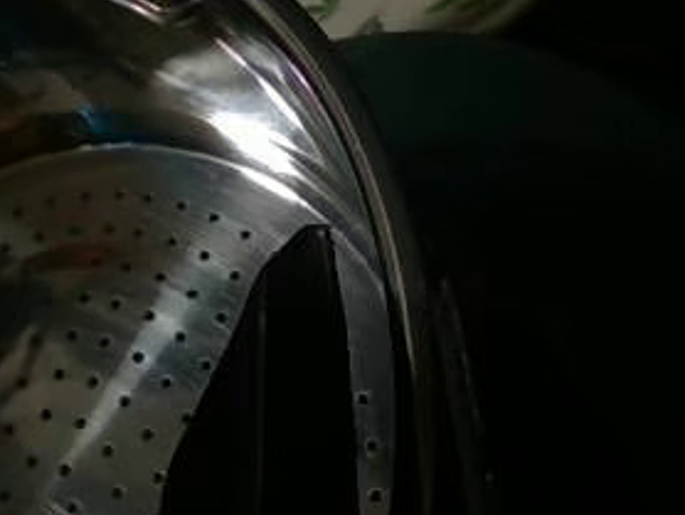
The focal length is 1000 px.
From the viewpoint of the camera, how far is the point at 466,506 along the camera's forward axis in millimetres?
72

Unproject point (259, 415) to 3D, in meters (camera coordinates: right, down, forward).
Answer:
(-0.006, 0.012, 0.077)

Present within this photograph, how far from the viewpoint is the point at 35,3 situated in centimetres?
12.9

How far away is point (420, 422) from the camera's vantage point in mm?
77

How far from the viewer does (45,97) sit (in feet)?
0.491

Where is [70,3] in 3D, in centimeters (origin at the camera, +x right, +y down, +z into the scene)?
(-3.6, -3.4, 12.7)

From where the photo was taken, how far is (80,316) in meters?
0.159

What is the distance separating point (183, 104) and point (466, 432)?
0.082 meters

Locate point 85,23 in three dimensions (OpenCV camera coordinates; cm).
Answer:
(-3.5, -3.2, 13.1)

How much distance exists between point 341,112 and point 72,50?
0.063 metres

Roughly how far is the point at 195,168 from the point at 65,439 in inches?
1.84

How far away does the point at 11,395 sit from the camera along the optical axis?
0.531 feet

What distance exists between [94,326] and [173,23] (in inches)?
2.25

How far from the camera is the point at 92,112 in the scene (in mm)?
151

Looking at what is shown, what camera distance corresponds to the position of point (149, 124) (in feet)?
0.492

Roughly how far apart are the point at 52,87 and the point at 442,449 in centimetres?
9.7

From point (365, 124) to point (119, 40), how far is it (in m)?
0.056

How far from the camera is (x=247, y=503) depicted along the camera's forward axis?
7.2 centimetres
